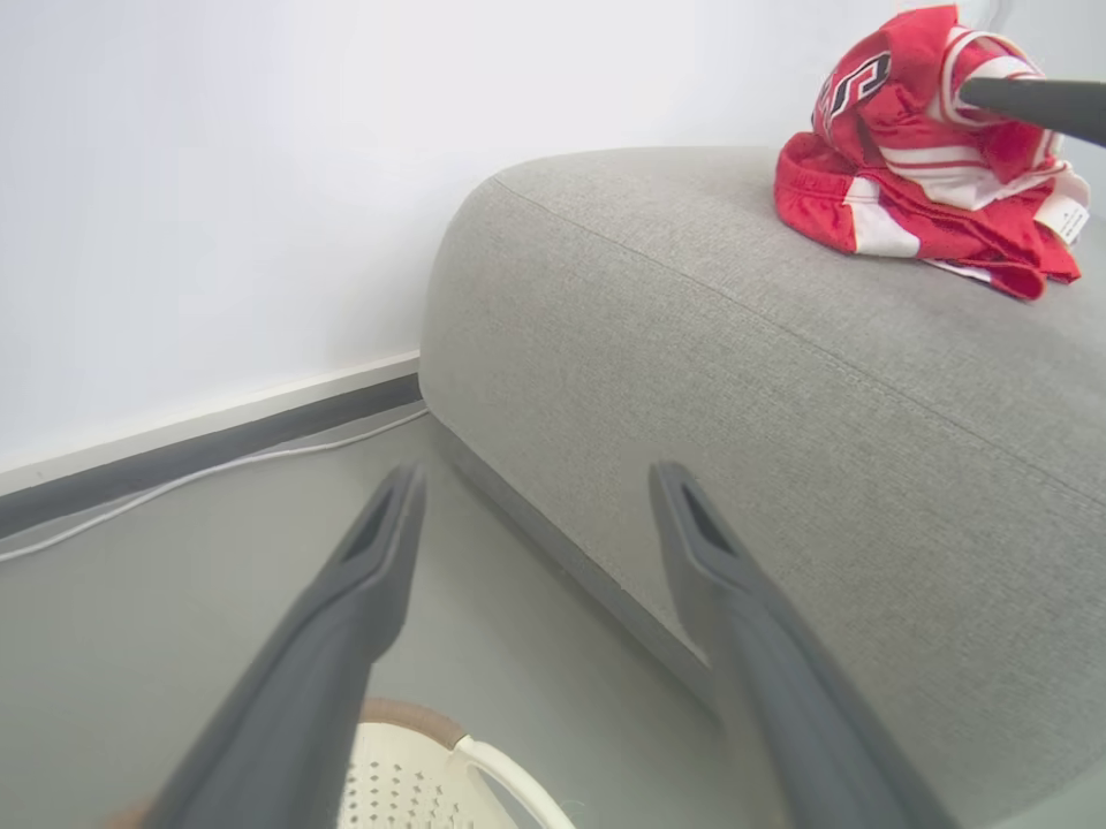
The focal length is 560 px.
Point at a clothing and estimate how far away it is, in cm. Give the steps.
Pixel: (916, 173)
Opposite edges: (815, 107), (1077, 175)
Span in the image = sqrt((1077 - 815)^2 + (175 - 107)^2) = 271 px
True span: about 15.7 cm
Depth = focal length * true span / span in the image = 560 * 15.7 / 271 = 32.4 cm
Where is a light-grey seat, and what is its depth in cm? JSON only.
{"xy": [789, 379], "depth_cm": 29.8}
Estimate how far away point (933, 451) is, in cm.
26.2
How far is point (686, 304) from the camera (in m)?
0.333
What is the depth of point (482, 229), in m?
0.436
